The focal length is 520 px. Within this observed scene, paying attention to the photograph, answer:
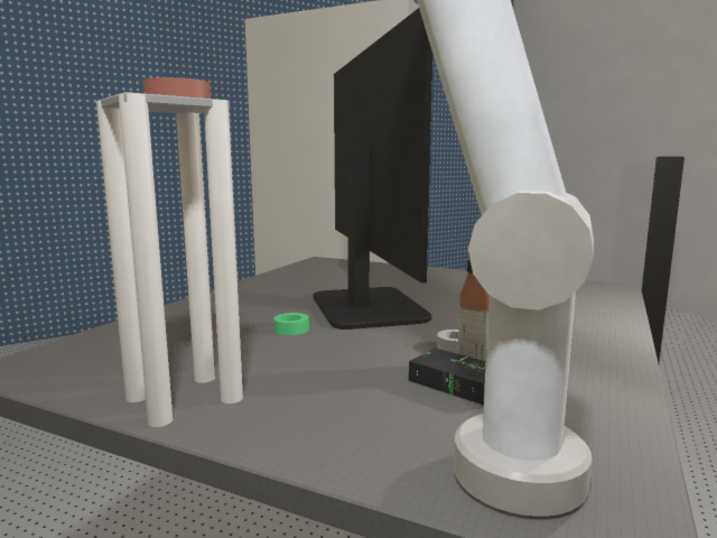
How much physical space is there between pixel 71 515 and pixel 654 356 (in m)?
1.476

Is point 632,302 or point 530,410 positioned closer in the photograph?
point 530,410

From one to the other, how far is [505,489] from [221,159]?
38.7 cm

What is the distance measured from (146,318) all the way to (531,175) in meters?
0.365

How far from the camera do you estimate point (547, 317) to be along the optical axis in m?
0.375

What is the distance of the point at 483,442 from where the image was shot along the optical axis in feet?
1.390

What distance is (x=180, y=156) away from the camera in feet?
1.870

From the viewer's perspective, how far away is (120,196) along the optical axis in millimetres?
527

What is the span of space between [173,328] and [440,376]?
446mm

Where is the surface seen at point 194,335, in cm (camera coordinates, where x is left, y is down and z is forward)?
(19.1, 7.8, 61.0)

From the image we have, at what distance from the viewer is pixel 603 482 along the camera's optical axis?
429 millimetres

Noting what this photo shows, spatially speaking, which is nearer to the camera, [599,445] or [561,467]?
[561,467]

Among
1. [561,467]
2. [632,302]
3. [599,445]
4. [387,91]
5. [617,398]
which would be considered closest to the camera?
[561,467]

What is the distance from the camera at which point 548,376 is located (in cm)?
38.4

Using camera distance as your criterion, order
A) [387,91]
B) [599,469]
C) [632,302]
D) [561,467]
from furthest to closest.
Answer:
[632,302]
[387,91]
[599,469]
[561,467]

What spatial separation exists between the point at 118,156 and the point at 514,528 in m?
0.482

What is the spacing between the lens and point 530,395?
1.269ft

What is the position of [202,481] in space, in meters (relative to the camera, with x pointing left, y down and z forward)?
(0.141, 0.192, 0.474)

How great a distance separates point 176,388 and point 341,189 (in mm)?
589

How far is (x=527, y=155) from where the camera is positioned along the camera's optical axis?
36.0cm

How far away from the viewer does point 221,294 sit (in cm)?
54.4

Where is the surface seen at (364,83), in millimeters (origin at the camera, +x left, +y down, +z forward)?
(-10, -306, 865)
